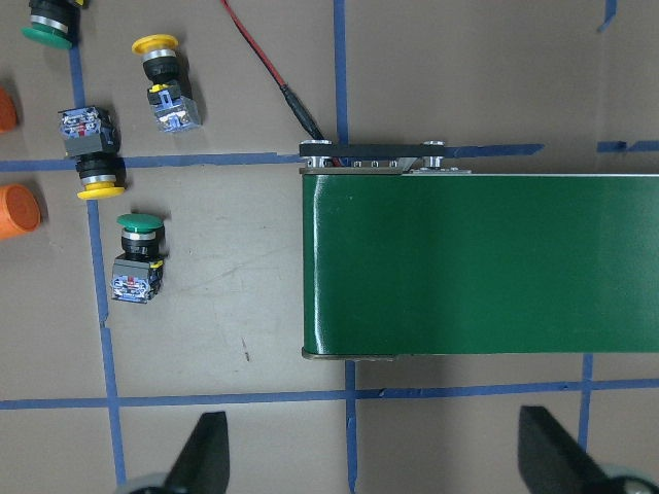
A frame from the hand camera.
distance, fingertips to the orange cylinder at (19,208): 40 cm
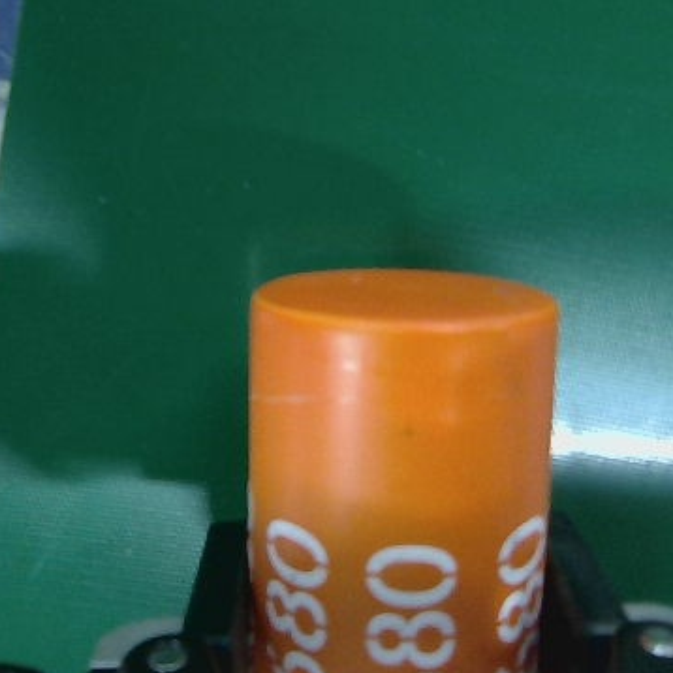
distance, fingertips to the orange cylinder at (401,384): 6 cm
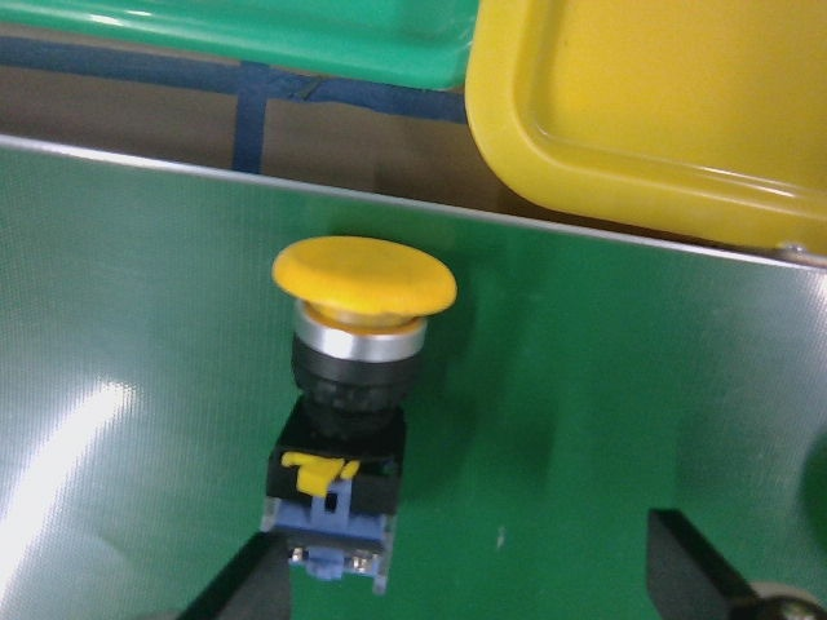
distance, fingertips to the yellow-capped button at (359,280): 8 cm
